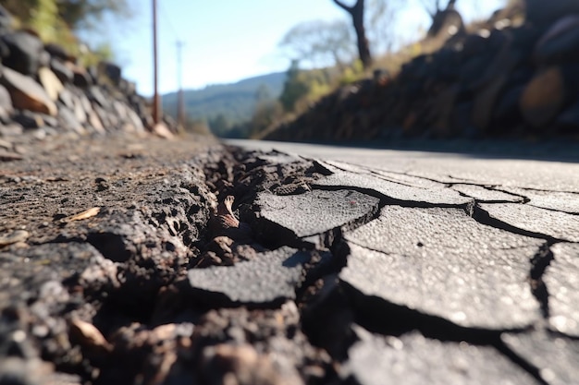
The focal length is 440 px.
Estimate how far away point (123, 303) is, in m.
0.416
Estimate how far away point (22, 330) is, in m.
0.349
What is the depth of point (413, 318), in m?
0.383
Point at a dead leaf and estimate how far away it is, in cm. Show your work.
Location: (89, 336)
Opposite edges: (70, 322), (110, 351)
Apparent size = sqrt((110 - 70)^2 + (351 - 322)^2) = 49 px
True size ≈ 4.1 cm
Distance = focal length * true size / apparent size = 440 * 4.1 / 49 = 36.8 cm
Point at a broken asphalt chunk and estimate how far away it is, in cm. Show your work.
Location: (443, 267)
Opposite edges: (345, 237), (537, 302)
Apparent size = sqrt((537 - 345)^2 + (302 - 237)^2) = 203 px
True size ≈ 19.8 cm
Distance = focal length * true size / apparent size = 440 * 19.8 / 203 = 42.9 cm
